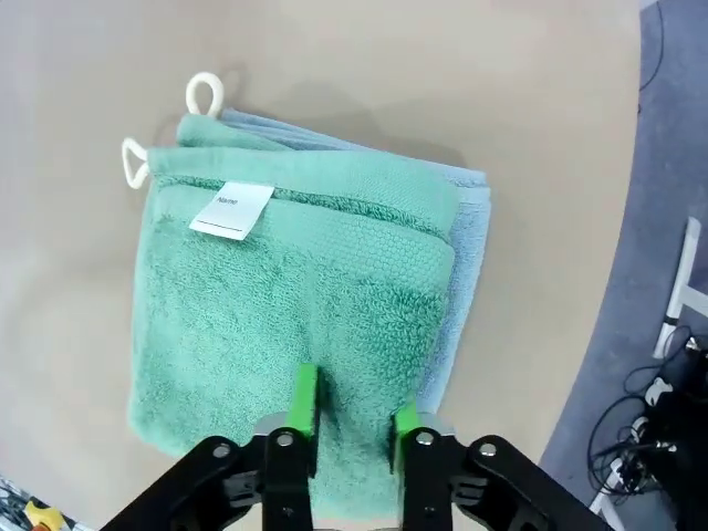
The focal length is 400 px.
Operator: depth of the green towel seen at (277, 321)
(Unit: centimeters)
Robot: 16.1cm.
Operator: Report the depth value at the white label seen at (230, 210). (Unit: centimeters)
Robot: 17.4cm.
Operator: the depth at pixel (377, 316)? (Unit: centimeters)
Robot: 13.9cm.
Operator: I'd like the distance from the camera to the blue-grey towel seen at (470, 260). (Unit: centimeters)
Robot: 19.2cm.
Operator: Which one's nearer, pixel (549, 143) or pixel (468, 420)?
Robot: Pixel (549, 143).
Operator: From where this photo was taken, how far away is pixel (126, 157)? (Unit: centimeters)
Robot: 22.2cm.
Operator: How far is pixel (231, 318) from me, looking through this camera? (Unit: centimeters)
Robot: 17.2cm.
